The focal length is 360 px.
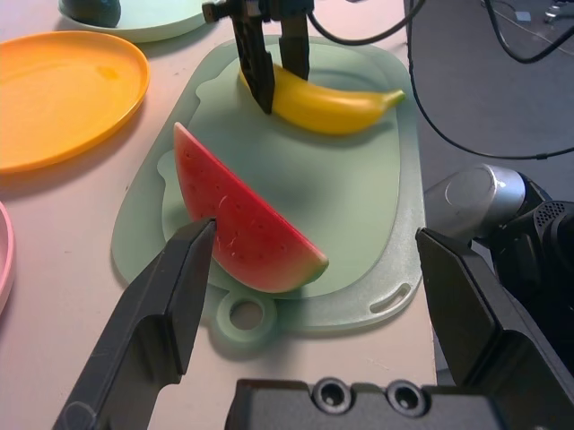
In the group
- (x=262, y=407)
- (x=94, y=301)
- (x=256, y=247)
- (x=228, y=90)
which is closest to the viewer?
(x=262, y=407)

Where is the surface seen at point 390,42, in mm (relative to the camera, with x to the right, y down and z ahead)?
(115, -194, 390)

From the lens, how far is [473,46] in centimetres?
175.1

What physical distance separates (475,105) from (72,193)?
1.63 m

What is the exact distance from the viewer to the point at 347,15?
1.415ft

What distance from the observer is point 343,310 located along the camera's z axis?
199 millimetres

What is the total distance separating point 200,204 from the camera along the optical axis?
20.2 cm

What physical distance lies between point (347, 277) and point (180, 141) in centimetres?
12.7

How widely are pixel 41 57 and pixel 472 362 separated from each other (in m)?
0.45

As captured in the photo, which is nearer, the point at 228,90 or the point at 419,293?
the point at 419,293

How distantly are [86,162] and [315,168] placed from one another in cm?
18.2

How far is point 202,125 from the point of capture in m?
0.30

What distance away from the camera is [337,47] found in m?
0.38

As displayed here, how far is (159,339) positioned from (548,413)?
0.08 meters

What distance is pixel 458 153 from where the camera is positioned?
4.369 feet

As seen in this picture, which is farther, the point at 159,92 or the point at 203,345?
the point at 159,92

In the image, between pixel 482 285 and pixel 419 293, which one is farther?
pixel 419 293

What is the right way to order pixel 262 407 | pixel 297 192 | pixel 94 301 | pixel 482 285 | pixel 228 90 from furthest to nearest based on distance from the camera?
1. pixel 228 90
2. pixel 297 192
3. pixel 94 301
4. pixel 482 285
5. pixel 262 407

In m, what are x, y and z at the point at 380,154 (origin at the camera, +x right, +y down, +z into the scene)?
(0.073, -0.049, 0.275)

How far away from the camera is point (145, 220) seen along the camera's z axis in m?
0.24

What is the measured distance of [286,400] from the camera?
59 mm

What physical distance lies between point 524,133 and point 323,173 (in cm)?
145.5

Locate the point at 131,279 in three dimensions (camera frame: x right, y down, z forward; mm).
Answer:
(-95, 39, 216)
